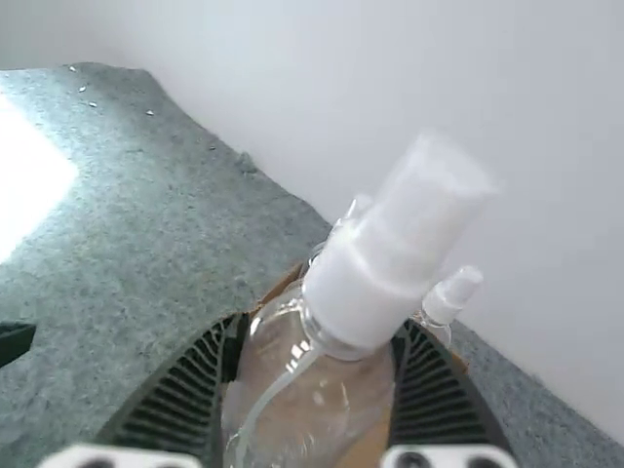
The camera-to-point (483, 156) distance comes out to 410 millimetres.
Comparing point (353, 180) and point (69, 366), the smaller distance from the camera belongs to point (69, 366).
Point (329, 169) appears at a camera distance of 516 millimetres.
